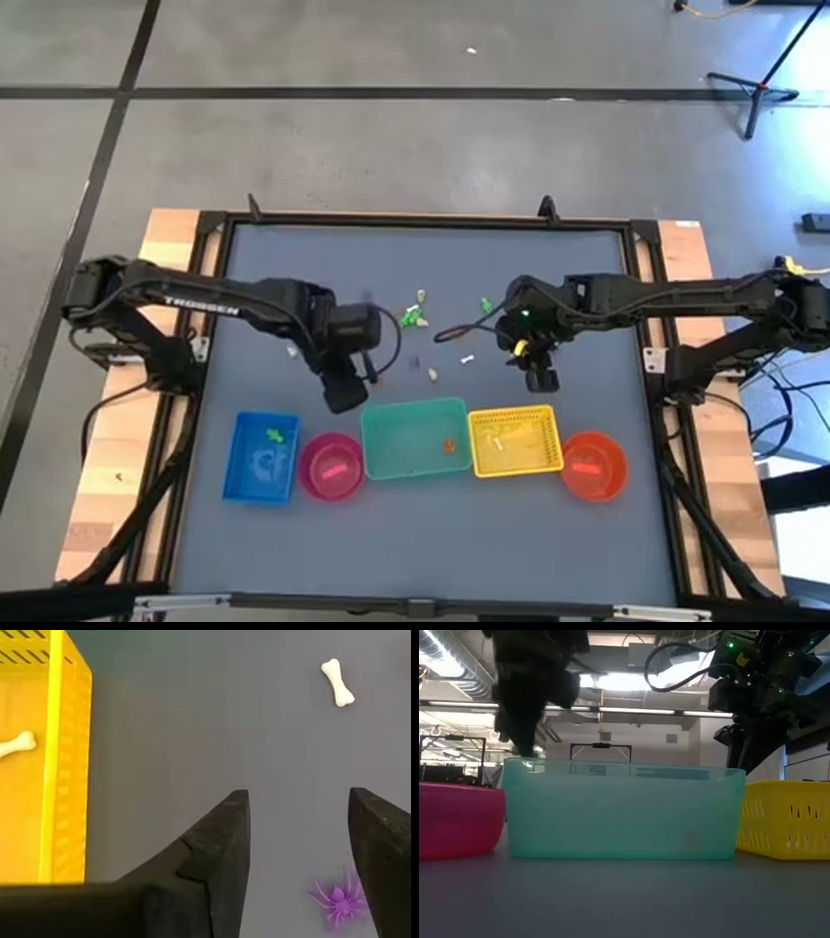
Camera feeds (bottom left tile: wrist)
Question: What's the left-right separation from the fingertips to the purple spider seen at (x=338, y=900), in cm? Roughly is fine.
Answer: Right: 3 cm

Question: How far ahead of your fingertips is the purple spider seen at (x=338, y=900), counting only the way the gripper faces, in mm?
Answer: Approximately 55 mm

